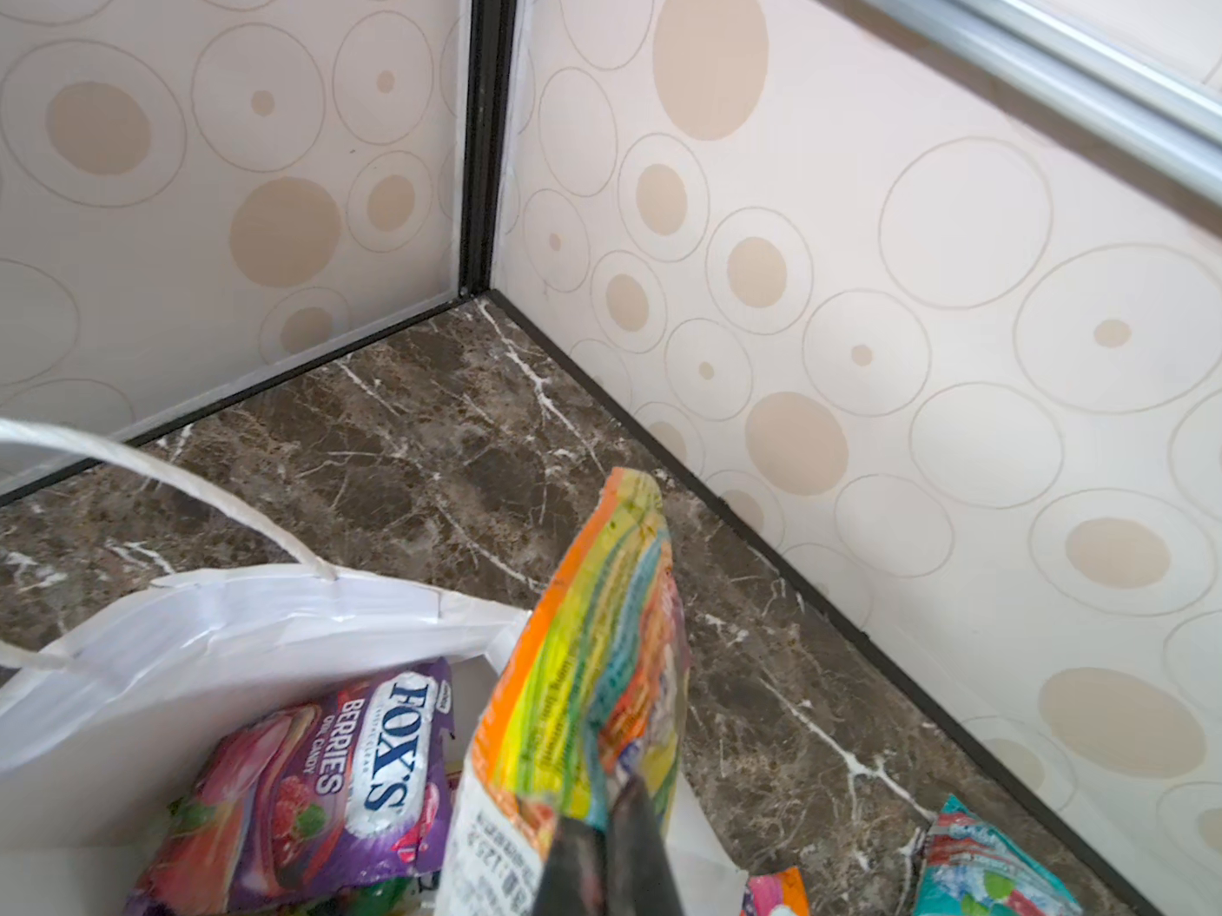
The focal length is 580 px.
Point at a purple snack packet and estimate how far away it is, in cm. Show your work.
Position in the image: (314, 810)
Edges: (251, 724), (306, 899)
Span in pixels = sqrt((306 - 251)**2 + (899 - 724)**2) = 183 px
Physical span ~ 8.2 cm
Distance = focal length * physical span / span in pixels = 580 * 8.2 / 183 = 26.0 cm
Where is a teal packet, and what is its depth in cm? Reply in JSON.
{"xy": [998, 915], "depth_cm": 42.4}
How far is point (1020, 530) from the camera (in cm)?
46.2
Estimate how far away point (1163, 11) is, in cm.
28.9
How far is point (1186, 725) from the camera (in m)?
0.442
